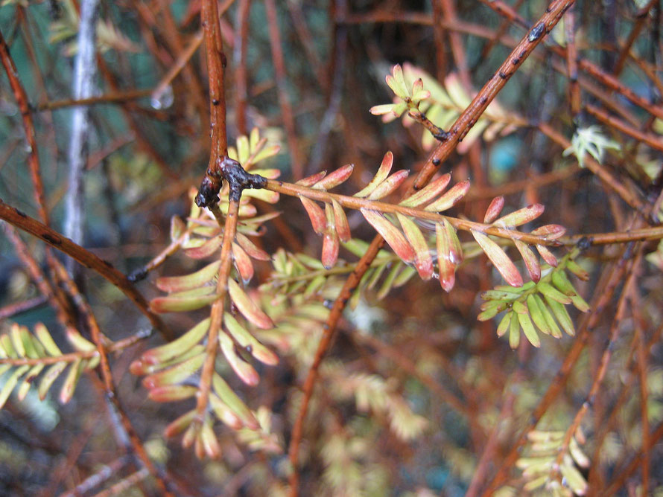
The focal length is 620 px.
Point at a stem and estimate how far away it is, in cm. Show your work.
Location: (408, 212)
Endpoints: (268, 185), (661, 236)
Size in pixels = √((661 - 268)² + (236 - 185)²) = 396 px
Actual size ≈ 7.8 cm
Distance = focal length · actual size / size in pixels = 620 · 7.8 / 396 = 12.2 cm
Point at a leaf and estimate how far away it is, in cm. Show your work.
Location: (445, 257)
Endpoints: (441, 223), (449, 291)
Size in pixels = √((449 - 441)² + (291 - 223)²) = 68 px
Actual size ≈ 1.3 cm
Distance = focal length · actual size / size in pixels = 620 · 1.3 / 68 = 11.9 cm
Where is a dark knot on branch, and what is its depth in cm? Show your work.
Location: (229, 176)
Endpoints: (198, 191), (264, 178)
Size in pixels = √((264 - 198)² + (191 - 178)²) = 67 px
Actual size ≈ 1.3 cm
Distance = focal length · actual size / size in pixels = 620 · 1.3 / 67 = 12.0 cm
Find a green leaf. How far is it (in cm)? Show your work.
Location: (498, 259)
Endpoints: (474, 230), (521, 286)
Size in pixels = √((521 - 474)² + (286 - 230)²) = 73 px
Actual size ≈ 1.4 cm
Distance = focal length · actual size / size in pixels = 620 · 1.4 / 73 = 11.9 cm
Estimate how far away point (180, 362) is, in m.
0.115
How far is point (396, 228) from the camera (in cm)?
11.9
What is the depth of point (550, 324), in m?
0.127
